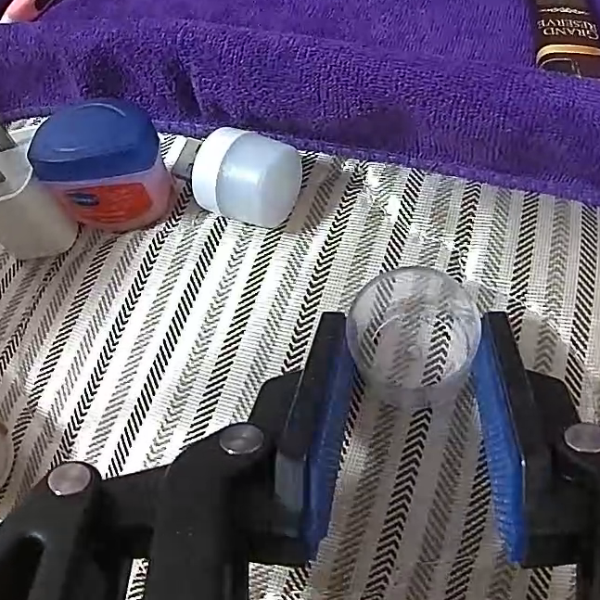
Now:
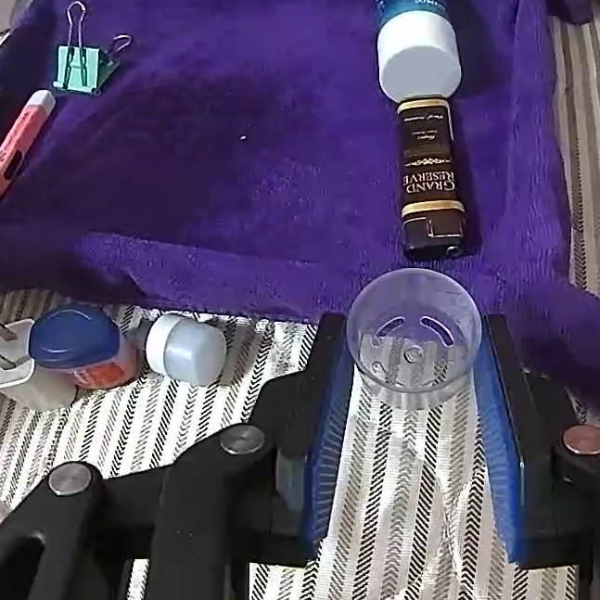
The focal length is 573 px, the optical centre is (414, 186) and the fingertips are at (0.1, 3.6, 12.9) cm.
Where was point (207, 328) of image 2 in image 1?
[282, 145]
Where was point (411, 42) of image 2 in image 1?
out of view
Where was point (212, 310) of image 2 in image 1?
[296, 123]
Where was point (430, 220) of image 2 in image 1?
[574, 63]
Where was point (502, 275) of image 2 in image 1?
out of view
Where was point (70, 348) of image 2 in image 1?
[87, 145]
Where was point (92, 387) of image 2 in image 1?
[101, 225]
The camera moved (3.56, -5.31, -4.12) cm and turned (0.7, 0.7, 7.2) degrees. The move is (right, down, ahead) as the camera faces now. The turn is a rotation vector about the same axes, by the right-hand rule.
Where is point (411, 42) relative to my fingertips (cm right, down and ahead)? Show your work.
In image 1: out of view, so can't triangulate
Estimated depth ≈ 23.6 cm
Right of the camera ≈ -0.1 cm
Down from the camera ≈ -6.1 cm
From the fingertips = (right, down, depth) - fingertips = (-0.1, -6.1, 23.6) - (0.1, 3.6, 12.9) = (-0.2, -9.7, 10.7) cm
If I closed now, would that point be between the fingertips? no
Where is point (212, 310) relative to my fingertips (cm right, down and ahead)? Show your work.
In image 1: (296, 123)
Lens distortion: significant, but it mostly cancels in the depth
Without the rotation = (296, 123) rotated by (-0.7, -0.7, -7.2) degrees = (282, 146)
Disparity in y = 146 - 310 = -164 px
Pixels from centre = 146 - 186 = -40 px
Depth = (focal length · move down - pixels from centre · move ahead) / disparity = (573 · (-5.31) - (-40) · (-4.12)) / (-164) = (-3042.63 - 164.8) / (-164) = -3207.43 / (-164) = 19.6 cm
Right of the camera ≈ -7.3 cm
Down from the camera ≈ 4.5 cm
From the fingertips = (right, down, depth) - fingertips = (-7.3, 4.5, 19.6) - (0.1, 3.6, 12.9) = (-7.4, 0.9, 6.7) cm
If I closed now, would that point be between the fingertips? no
